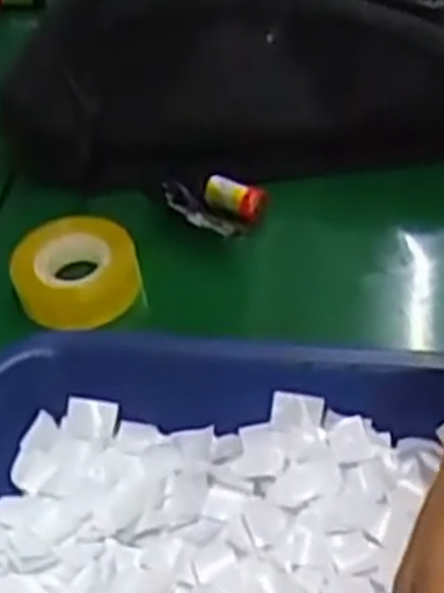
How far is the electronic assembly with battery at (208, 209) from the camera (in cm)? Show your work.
Opposite edges: (162, 186), (261, 217)
Actual size ≈ 5.1 cm
Size in pixels = sqrt((261 - 162)^2 + (217 - 186)^2) = 104 px
Focal length ≈ 930 px
Distance = focal length * actual size / size in pixels = 930 * 5.1 / 104 = 45.6 cm
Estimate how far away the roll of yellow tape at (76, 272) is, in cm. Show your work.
Opposite edges: (9, 275), (141, 275)
Actual size ≈ 6.2 cm
Size in pixels = 141 - 9 = 132 px
Distance = focal length * actual size / size in pixels = 930 * 6.2 / 132 = 43.7 cm
